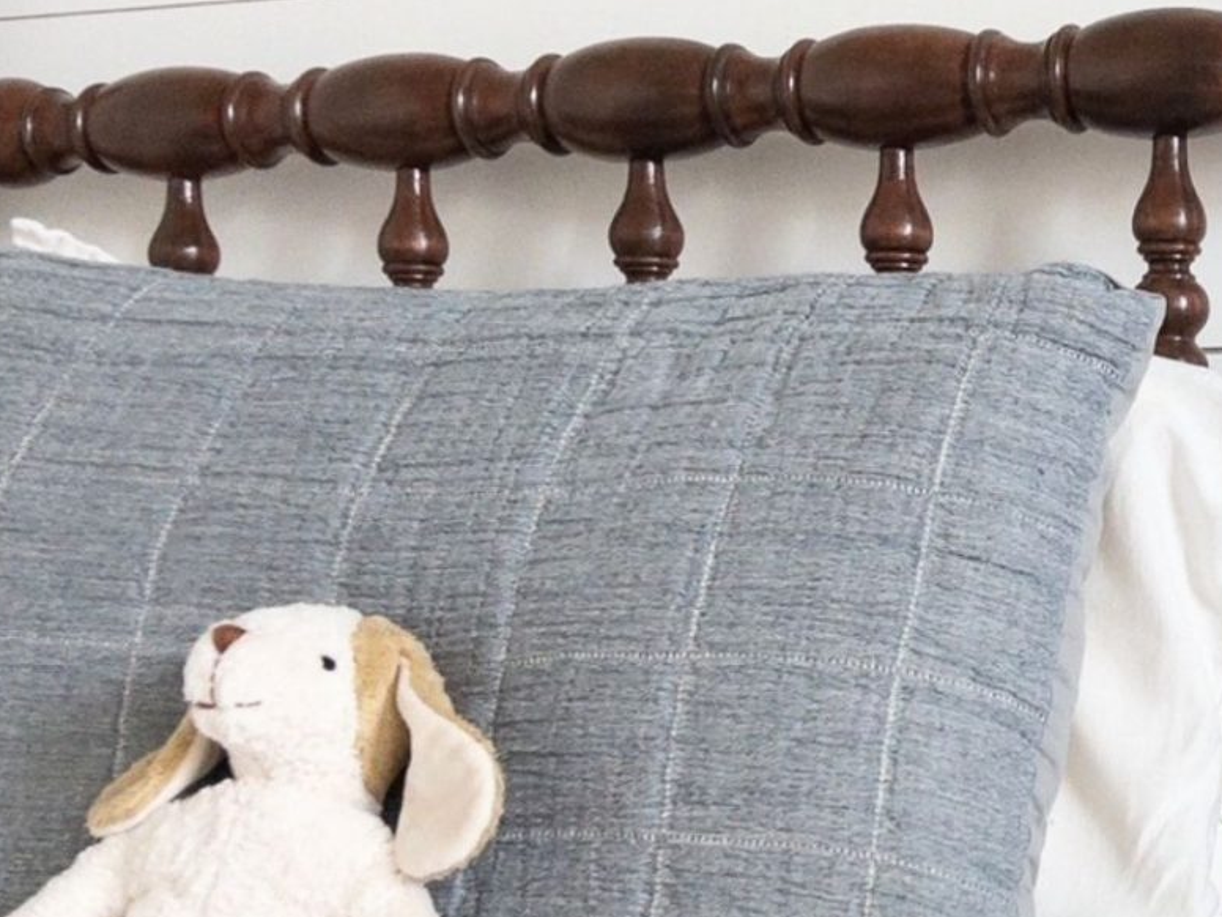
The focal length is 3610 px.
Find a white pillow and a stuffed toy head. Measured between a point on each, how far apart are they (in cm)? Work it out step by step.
White pillow: at (1153, 742), depth: about 193.7 cm
Stuffed toy head: at (325, 731), depth: about 178.0 cm
Difference in the image plane: about 43.2 cm
Depth difference = 193.7 - 178.0 = 15.7 cm
Straight-line distance = sqrt(difference in the image plane^2 + depth difference^2) = sqrt(43.2^2 + 15.7^2) = 46.0 cm
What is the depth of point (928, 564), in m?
1.780
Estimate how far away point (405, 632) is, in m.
1.821
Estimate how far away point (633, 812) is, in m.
1.764
